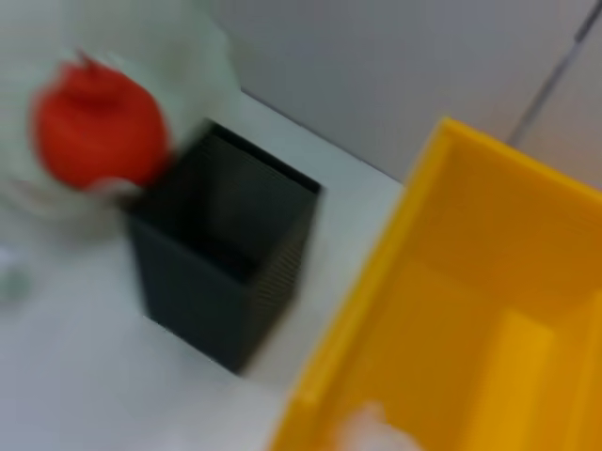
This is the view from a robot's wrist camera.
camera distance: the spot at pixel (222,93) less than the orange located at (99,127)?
No.
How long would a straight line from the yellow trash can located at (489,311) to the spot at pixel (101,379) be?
approx 24.9 cm
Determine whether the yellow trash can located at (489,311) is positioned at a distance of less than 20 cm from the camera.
No.
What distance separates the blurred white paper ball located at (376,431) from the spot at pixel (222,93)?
25.8 cm or so.
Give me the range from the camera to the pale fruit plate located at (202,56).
Estimated at 42.3 cm.
